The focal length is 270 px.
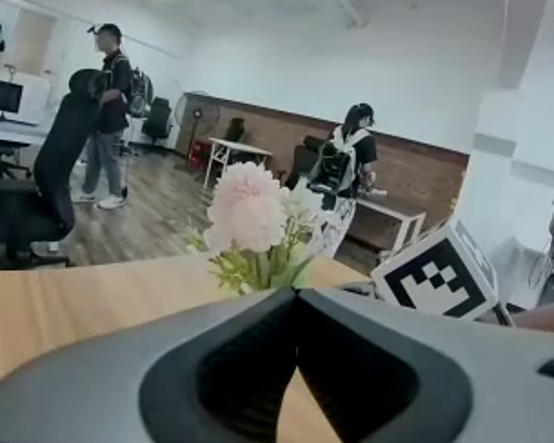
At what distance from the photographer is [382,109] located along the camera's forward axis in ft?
9.38

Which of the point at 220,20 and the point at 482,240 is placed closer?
the point at 482,240

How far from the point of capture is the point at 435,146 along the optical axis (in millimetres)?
2604

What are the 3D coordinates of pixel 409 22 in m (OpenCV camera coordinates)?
(1.577, -2.268, 2.453)

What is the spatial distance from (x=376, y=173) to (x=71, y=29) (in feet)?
17.63

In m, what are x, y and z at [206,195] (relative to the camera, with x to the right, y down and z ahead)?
(-0.927, -0.326, 3.539)

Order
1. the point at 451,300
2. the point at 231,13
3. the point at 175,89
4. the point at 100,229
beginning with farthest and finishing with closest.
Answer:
the point at 175,89
the point at 231,13
the point at 100,229
the point at 451,300

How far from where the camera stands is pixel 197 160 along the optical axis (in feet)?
15.19

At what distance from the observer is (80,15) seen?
3246 millimetres

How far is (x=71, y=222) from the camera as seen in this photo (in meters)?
1.16

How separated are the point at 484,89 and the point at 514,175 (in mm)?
938

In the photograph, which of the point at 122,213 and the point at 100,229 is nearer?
the point at 100,229

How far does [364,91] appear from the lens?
2942mm

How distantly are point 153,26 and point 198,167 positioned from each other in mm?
2994

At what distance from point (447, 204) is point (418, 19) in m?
2.18

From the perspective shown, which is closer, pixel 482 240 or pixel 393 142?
pixel 482 240

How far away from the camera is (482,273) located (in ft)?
0.52

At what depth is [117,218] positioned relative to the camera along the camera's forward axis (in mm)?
2247

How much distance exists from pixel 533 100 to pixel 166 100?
588.0cm

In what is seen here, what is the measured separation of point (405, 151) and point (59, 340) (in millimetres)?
3163

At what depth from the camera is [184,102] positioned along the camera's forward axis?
201.46 inches

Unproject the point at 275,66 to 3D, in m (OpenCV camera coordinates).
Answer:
(-0.042, -2.307, 3.656)

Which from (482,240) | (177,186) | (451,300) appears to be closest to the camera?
(451,300)
